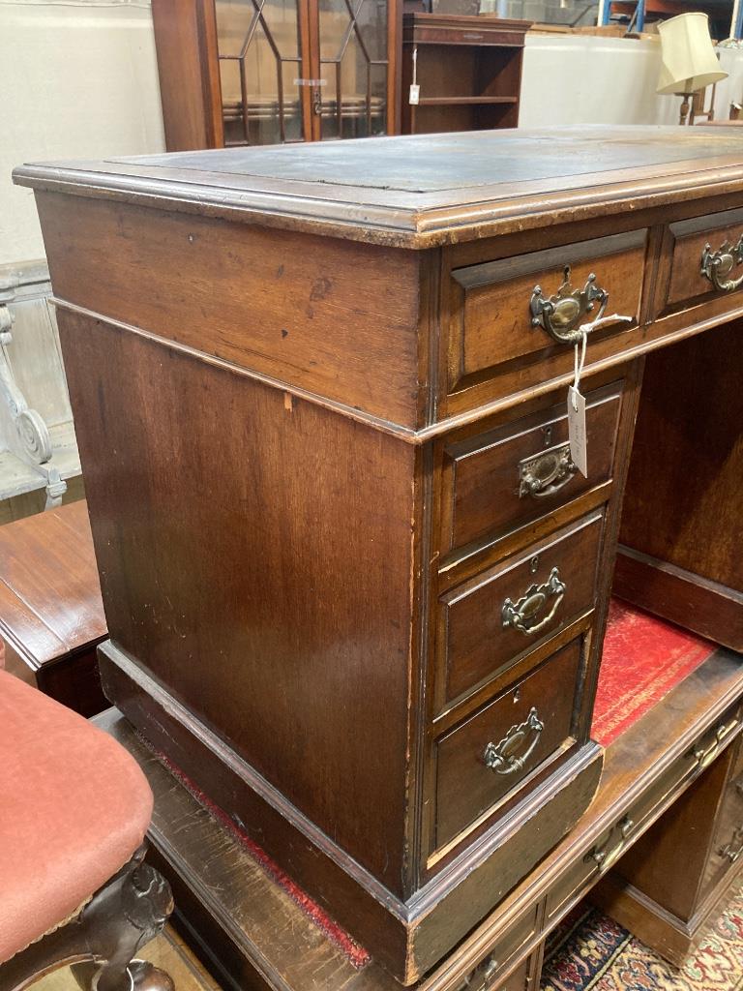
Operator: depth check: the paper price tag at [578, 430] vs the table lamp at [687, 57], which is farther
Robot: the table lamp
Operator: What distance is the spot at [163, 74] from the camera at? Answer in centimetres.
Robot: approximately 313.4 cm
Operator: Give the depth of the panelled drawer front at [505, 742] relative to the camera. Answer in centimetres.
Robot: approximately 130.1 cm
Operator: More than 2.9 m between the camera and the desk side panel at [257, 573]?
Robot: no
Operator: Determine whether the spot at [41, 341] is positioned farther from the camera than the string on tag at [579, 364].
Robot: yes
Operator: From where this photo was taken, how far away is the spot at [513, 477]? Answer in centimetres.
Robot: approximately 116.4 cm
